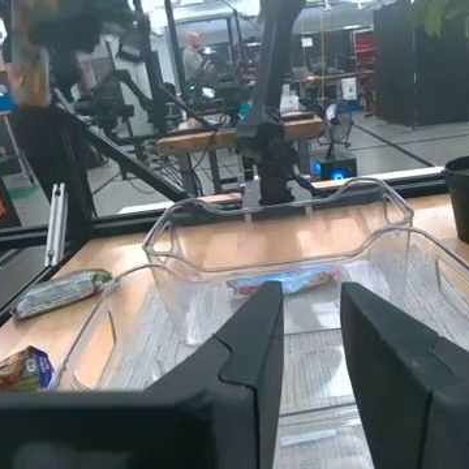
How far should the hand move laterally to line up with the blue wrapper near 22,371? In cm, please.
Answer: 23.4 centimeters left.
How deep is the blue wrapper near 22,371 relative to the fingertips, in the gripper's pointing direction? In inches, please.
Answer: 7.8 inches.
